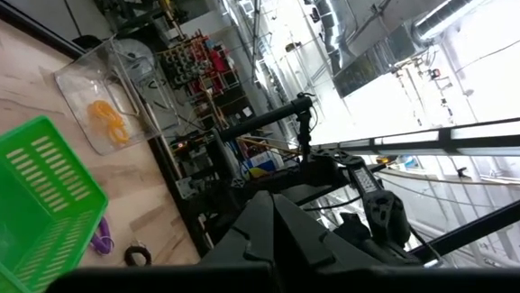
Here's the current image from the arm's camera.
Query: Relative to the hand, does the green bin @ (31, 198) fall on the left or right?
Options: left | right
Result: left
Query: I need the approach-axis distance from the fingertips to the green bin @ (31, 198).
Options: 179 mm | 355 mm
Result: 179 mm
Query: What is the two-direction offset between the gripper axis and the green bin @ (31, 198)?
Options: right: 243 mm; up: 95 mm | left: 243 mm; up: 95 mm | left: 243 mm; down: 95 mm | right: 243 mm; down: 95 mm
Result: left: 243 mm; down: 95 mm
